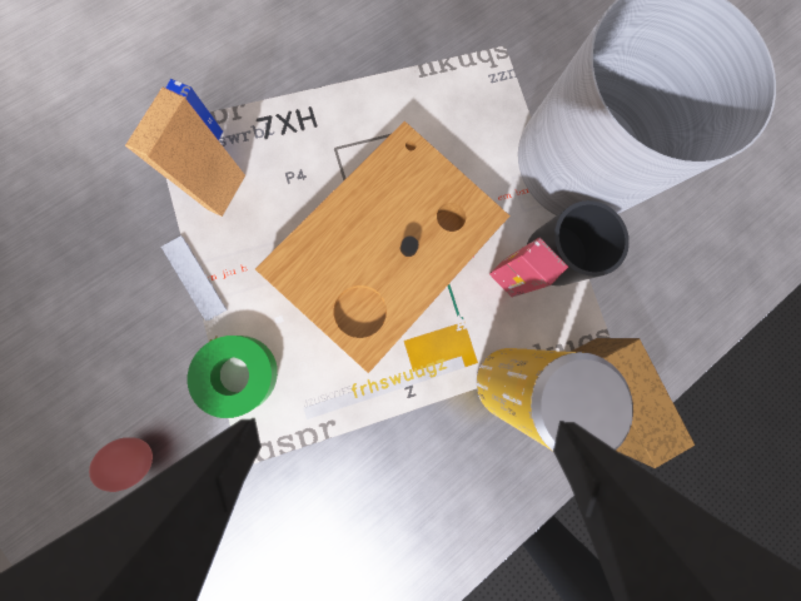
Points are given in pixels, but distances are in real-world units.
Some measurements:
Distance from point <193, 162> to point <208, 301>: 0.12 m
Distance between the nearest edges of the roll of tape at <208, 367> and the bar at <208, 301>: 0.02 m
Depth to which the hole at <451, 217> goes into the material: 0.02 m
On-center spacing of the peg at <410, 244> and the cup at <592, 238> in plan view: 0.15 m
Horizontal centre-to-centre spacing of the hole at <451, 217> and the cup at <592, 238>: 0.12 m
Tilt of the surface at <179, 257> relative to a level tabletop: 0 degrees
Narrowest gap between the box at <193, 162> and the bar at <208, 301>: 0.03 m
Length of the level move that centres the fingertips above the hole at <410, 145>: 0.21 m
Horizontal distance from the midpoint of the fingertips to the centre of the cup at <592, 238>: 0.21 m
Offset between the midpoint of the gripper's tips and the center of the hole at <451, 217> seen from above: 0.15 m
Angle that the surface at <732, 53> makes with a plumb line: 1 degree
